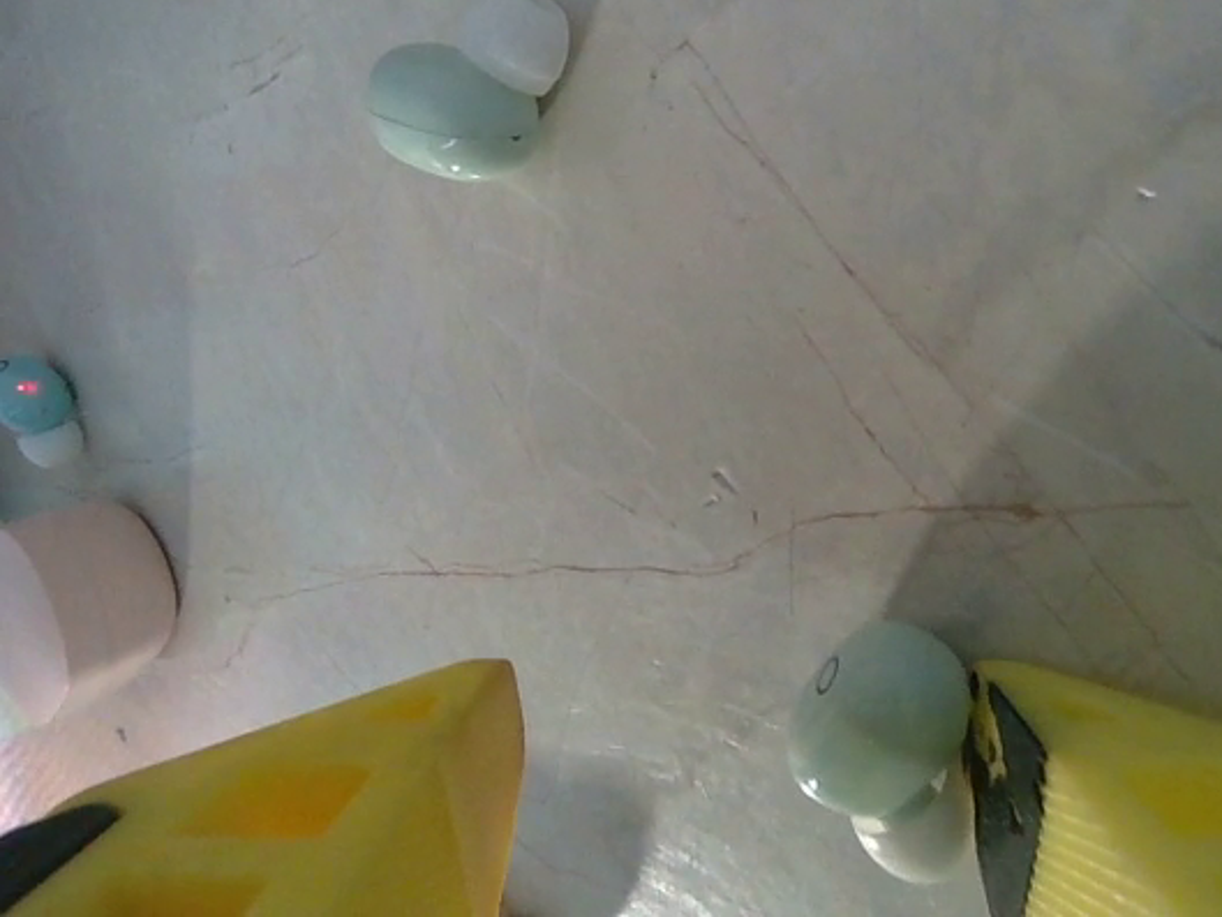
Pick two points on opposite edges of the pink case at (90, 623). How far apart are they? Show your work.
Physical size ≈ 4.4 cm
Edge pixels: (90, 500), (90, 703)
Size in pixels = 703 - 500 = 203 px
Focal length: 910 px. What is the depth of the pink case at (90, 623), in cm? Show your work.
Depth = focal length * physical size / size in pixels = 910 * 4.4 / 203 = 19.7 cm
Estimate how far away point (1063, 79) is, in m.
0.075
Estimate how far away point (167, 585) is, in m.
0.199
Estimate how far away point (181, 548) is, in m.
0.197
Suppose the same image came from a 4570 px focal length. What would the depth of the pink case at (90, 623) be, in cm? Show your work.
Depth = focal length * physical size / size in pixels = 4570 * 4.4 / 203 = 99.1 cm
